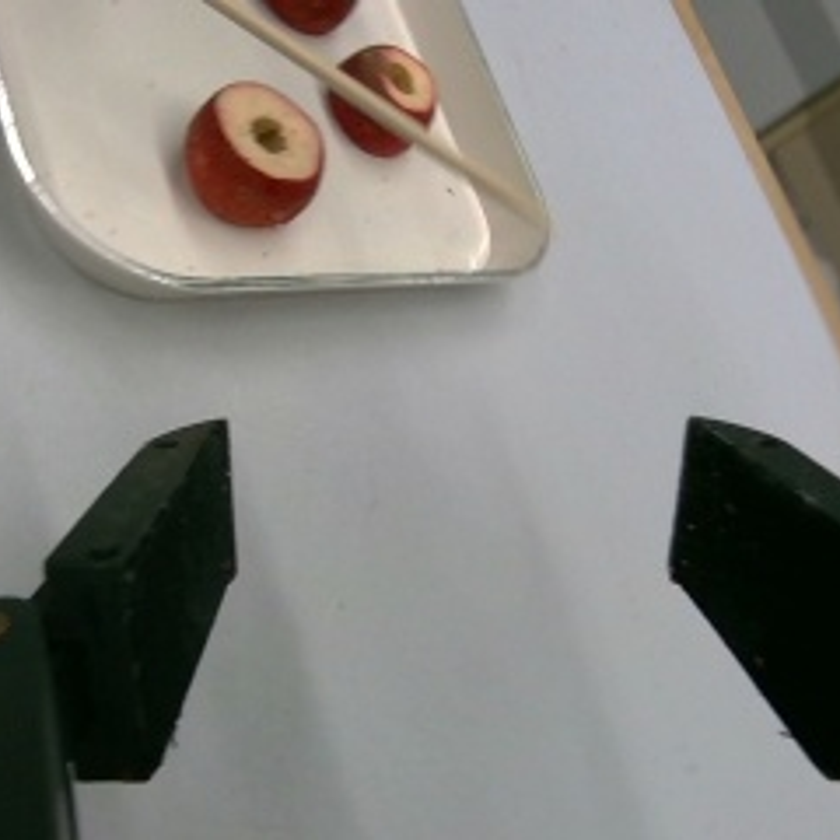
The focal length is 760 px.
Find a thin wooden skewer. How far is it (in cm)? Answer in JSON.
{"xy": [390, 117], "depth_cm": 20.0}
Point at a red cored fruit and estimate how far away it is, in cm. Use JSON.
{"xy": [257, 155], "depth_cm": 16.1}
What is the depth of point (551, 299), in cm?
24.6
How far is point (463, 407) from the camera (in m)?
0.20
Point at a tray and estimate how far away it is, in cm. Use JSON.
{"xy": [106, 68], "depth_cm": 17.2}
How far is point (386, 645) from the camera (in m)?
0.16
